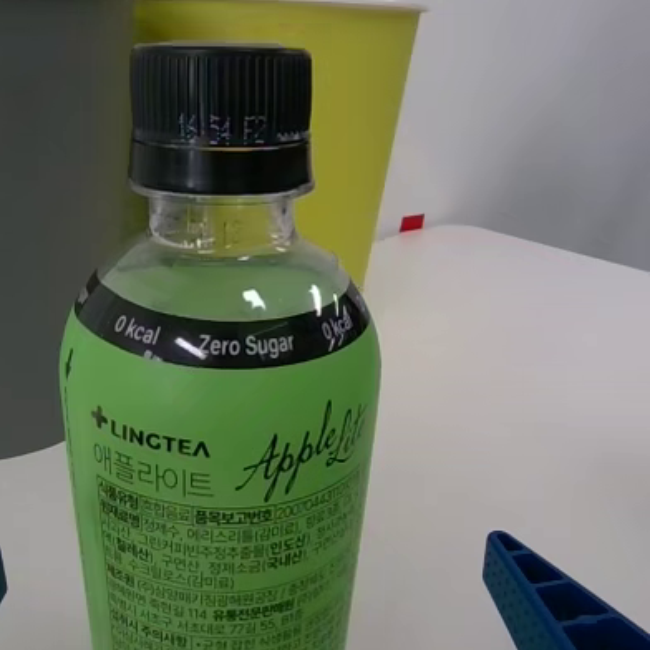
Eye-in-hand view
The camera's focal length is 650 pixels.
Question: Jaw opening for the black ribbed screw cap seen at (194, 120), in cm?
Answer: 2.9 centimetres

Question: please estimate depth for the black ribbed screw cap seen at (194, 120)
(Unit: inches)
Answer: 3.9 inches

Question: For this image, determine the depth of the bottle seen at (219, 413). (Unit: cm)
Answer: 10.3 centimetres

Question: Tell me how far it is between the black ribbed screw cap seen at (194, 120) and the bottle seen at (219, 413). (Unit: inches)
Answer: 1.8 inches

